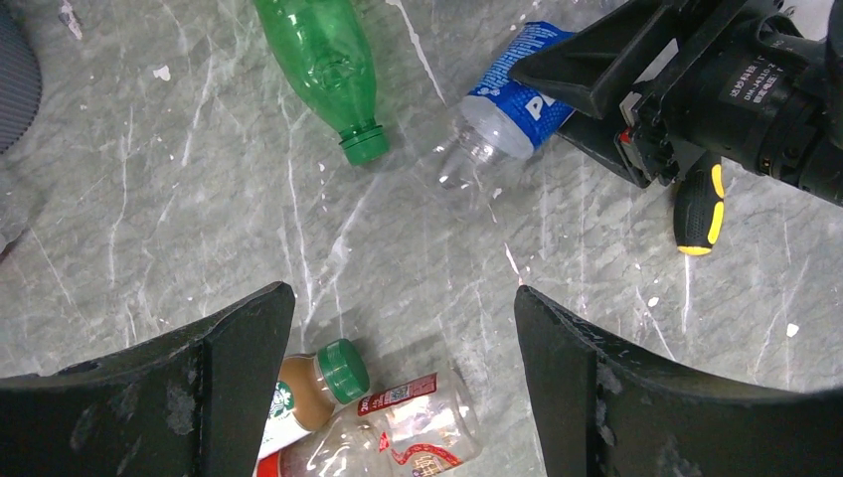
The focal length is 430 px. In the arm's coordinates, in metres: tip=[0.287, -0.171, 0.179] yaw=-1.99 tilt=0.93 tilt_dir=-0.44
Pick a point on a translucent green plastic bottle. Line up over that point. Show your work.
Translucent green plastic bottle: at (311, 27)
Where the gripper would land: (406, 273)
Offset right in the image ≈ -0.059 m
Offset up in the image ≈ 0.150 m
Image right, in the arm's axes = (cos(yaw), sin(yaw)) = (cos(-1.99), sin(-1.99)) = (-0.407, -0.913)
Image up, in the arm's axes = (-sin(yaw), cos(yaw)) = (0.913, -0.407)
Move = offset right × image right + offset up × image up = -0.059 × (-0.407, -0.913) + 0.150 × (0.913, -0.407) = (0.161, -0.007) m
Target = tip + move = (0.287, -0.171) + (0.161, -0.007) = (0.448, -0.178) m
Distance to move = √(0.161² + (-0.007)²) = 0.161 m
Lined up already (within 0.02 m)? 0.161 ≥ 0.02, so no
